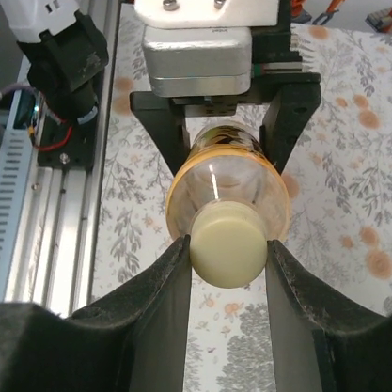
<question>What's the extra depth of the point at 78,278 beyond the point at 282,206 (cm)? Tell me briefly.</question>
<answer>Approximately 27.6 cm.</answer>
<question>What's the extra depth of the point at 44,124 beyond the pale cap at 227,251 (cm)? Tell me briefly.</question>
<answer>Approximately 39.0 cm.</answer>
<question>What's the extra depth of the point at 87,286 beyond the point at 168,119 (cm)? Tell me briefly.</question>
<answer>Approximately 23.3 cm.</answer>
